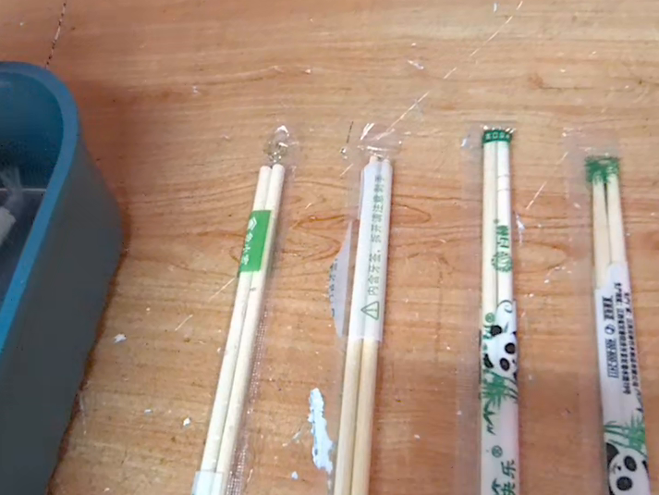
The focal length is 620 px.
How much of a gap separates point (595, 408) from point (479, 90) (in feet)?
0.444

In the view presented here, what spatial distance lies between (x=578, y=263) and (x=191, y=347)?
0.147 m

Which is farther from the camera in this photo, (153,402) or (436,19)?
(436,19)

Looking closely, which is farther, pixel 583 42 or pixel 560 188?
pixel 583 42

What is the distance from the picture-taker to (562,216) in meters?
0.240

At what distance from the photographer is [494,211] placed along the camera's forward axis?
0.242 meters

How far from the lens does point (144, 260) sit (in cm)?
26.4

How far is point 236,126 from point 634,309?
0.596 feet

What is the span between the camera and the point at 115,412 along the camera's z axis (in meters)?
0.231

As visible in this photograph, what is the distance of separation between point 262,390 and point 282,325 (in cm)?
2.5

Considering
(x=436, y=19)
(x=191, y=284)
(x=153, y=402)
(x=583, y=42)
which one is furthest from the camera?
(x=436, y=19)

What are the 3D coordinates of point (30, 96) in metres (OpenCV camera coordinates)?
(-0.124, -0.058, 0.251)

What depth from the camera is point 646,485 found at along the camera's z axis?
189mm

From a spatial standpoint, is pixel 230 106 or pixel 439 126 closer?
pixel 439 126

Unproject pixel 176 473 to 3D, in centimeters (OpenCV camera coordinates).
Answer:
(-5.5, 7.5, 21.6)

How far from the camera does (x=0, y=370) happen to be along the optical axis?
183 millimetres

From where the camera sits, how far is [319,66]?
11.92 inches

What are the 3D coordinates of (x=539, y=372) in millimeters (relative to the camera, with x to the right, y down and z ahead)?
(70, 39, 214)

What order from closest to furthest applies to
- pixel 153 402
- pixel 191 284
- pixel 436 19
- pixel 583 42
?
pixel 153 402 → pixel 191 284 → pixel 583 42 → pixel 436 19

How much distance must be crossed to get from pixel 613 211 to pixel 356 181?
3.87 inches

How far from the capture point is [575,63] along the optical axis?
0.275m

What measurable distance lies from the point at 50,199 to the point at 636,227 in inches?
8.22

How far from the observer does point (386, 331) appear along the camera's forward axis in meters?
0.230
